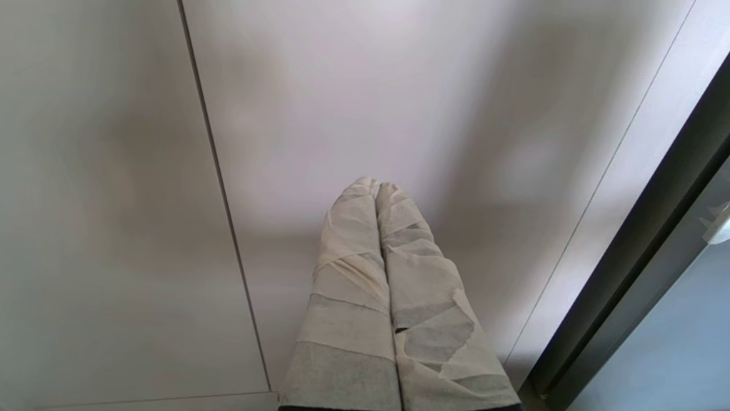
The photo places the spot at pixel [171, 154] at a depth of 46.6cm.
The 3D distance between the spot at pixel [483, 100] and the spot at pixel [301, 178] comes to 20.5cm.
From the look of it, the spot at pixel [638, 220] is 65.0cm from the camera.
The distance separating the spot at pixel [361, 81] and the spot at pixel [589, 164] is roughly 30.0cm.
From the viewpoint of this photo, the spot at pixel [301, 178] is 51.4cm away.
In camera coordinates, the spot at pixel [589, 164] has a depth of 56.1cm.
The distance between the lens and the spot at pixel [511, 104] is 48.5cm.
